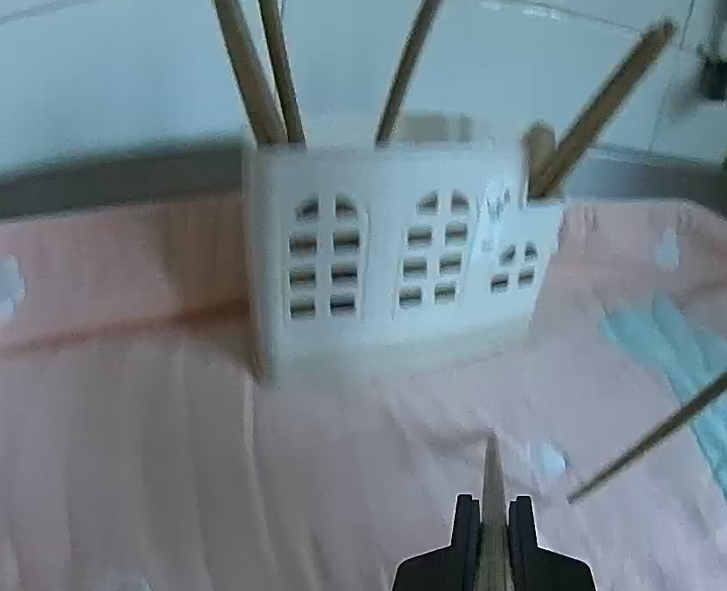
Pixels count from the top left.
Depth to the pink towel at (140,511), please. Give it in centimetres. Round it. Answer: 24 centimetres
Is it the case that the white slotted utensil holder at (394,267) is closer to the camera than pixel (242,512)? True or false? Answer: false
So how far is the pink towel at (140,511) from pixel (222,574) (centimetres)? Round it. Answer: 6 centimetres
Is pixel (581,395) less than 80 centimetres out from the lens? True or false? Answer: true
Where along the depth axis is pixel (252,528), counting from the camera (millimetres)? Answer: 233 millimetres
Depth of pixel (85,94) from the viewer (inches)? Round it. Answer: 13 inches
